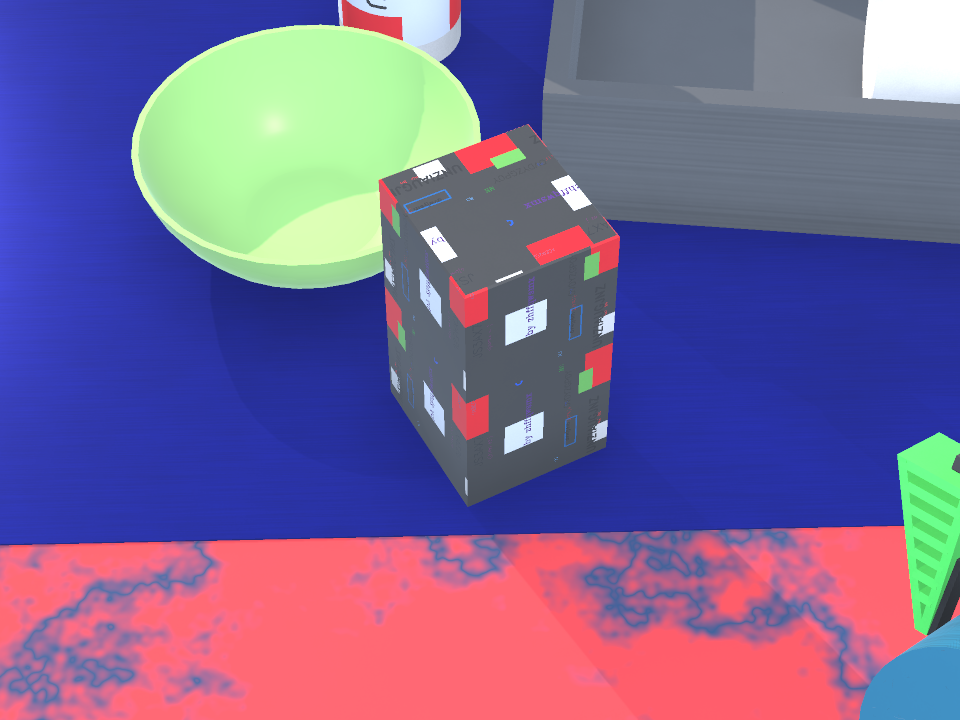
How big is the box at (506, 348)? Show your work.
Physical span ≈ 14.5 cm
Endpoints: (494, 137), (515, 485)
Span in the image = √((515 - 494)² + (485 - 137)²) = 349 px
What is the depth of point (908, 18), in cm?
93.8
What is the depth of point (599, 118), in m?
0.905
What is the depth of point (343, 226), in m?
0.943
